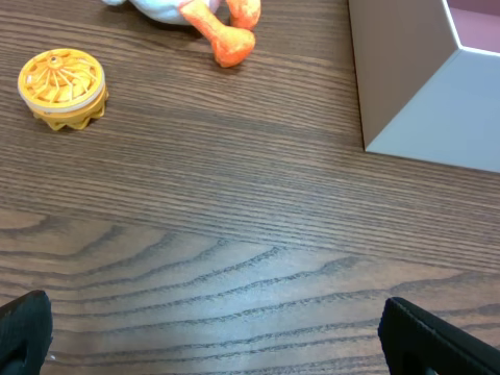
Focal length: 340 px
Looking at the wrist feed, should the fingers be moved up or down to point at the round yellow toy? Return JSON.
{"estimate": "up"}
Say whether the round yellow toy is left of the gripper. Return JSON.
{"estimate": true}
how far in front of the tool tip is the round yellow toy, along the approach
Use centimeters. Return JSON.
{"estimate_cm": 13.6}
